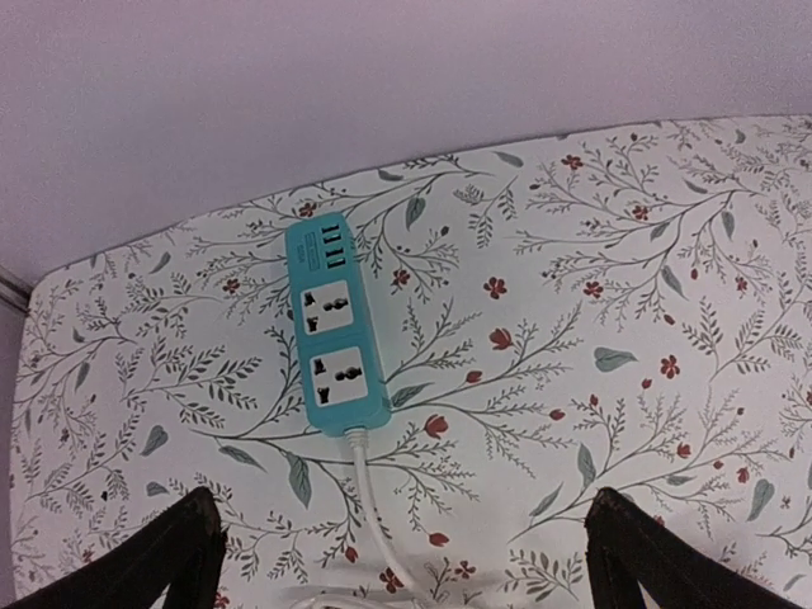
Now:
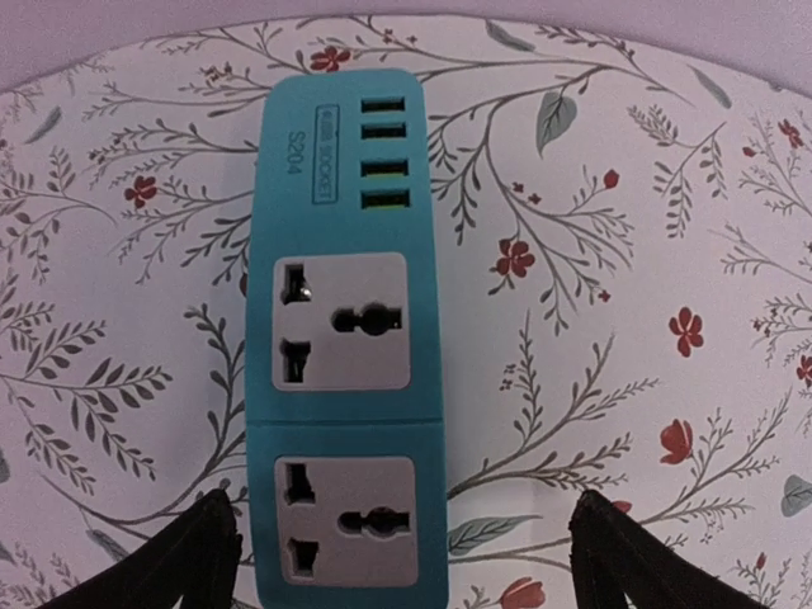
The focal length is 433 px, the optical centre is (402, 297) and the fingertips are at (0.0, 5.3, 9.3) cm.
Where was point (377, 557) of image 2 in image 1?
[351, 388]
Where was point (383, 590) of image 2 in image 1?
[356, 401]
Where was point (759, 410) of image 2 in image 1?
[556, 316]
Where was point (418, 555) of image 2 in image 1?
[366, 383]
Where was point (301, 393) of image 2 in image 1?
[316, 334]
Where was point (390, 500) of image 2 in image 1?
[352, 364]
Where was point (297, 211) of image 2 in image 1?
[305, 274]
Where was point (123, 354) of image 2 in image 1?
[236, 356]
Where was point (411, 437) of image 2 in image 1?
[357, 339]
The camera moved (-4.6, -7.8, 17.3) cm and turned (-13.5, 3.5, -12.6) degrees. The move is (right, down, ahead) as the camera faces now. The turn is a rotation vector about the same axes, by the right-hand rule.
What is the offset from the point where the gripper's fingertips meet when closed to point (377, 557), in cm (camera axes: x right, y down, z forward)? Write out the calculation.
Match in image 1: (351, 388)
Lens distortion: too large to triangulate
Estimated depth ≈ 9.1 cm
Right of the camera ≈ -0.6 cm
Down from the camera ≈ 6.2 cm
From the fingertips = (right, down, depth) − fingertips = (-0.6, 6.2, 9.1) − (0.0, 5.3, 9.3) = (-0.6, 0.9, -0.2) cm
Between the fingers? yes
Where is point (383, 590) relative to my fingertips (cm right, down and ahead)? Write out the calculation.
Match in image 1: (356, 401)
Lens distortion: too large to triangulate
Estimated depth ≈ 8.9 cm
Right of the camera ≈ -0.4 cm
Down from the camera ≈ 7.1 cm
From the fingertips = (right, down, depth) − fingertips = (-0.4, 7.1, 8.9) − (0.0, 5.3, 9.3) = (-0.4, 1.8, -0.4) cm
Between the fingers? maybe
